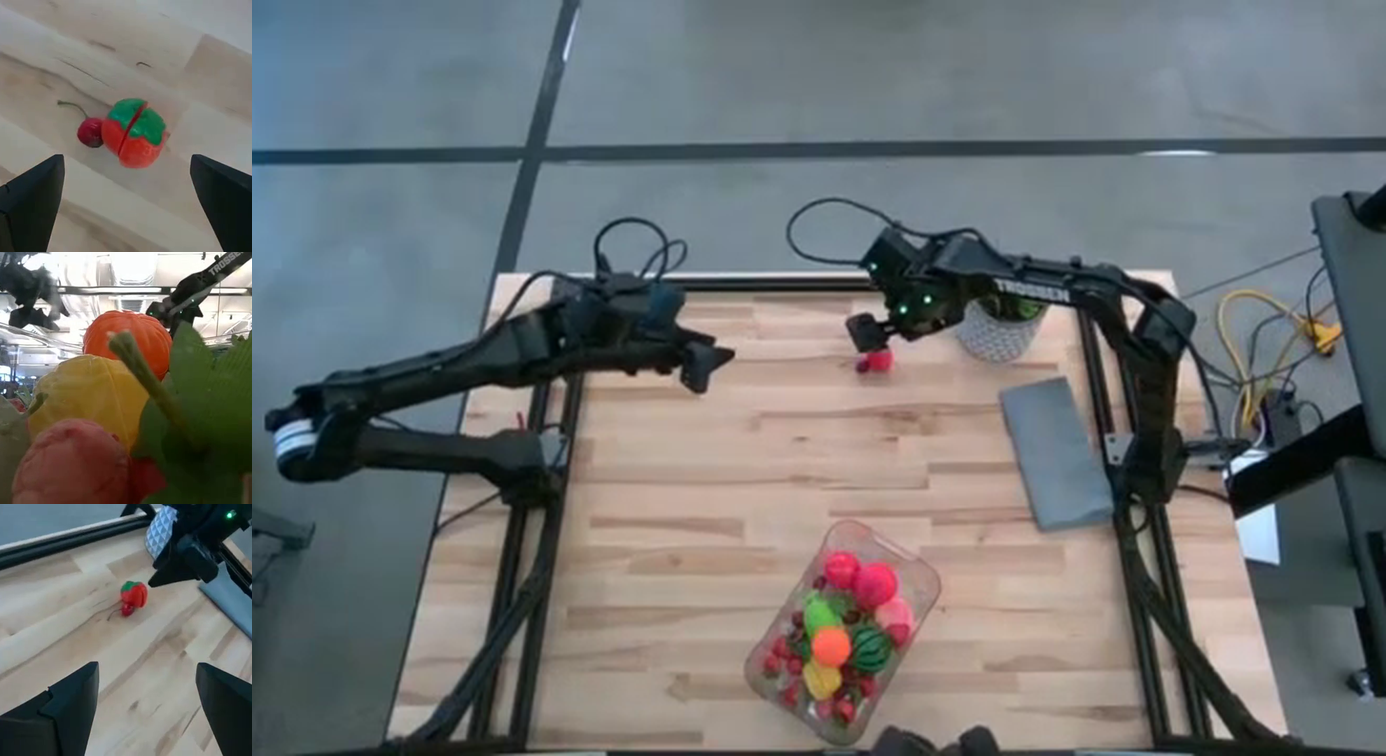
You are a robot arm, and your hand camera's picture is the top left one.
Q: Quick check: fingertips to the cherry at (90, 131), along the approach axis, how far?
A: Roughly 64 mm.
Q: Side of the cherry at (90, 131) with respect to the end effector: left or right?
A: Easy: left.
